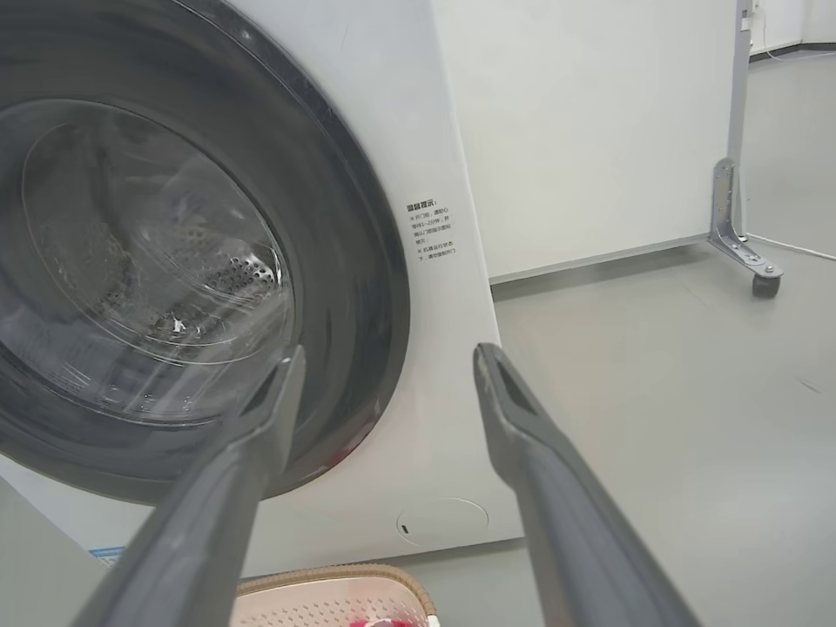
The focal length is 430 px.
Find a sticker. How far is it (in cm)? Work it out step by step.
Position in the image: (428, 216)
Edges: (426, 199), (438, 257)
Apparent size = sqrt((438 - 426)**2 + (257 - 199)**2) = 59 px
Actual size ~ 4.6 cm
Depth = focal length * actual size / apparent size = 430 * 4.6 / 59 = 33.5 cm
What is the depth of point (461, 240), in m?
0.347
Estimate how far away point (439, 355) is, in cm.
40.5
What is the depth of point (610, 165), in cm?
90.9
